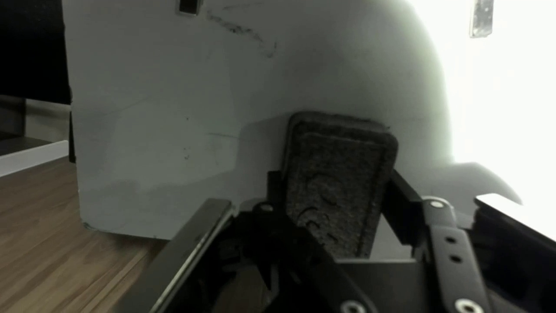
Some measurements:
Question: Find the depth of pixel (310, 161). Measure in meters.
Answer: 0.151 meters

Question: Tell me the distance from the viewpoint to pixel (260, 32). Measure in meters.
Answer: 0.163 meters

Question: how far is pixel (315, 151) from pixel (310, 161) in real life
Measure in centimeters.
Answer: 0.5 centimeters

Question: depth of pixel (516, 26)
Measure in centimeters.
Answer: 15.3 centimeters

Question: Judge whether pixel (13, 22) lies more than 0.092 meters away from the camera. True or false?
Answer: True

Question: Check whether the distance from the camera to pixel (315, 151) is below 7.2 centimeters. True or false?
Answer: False

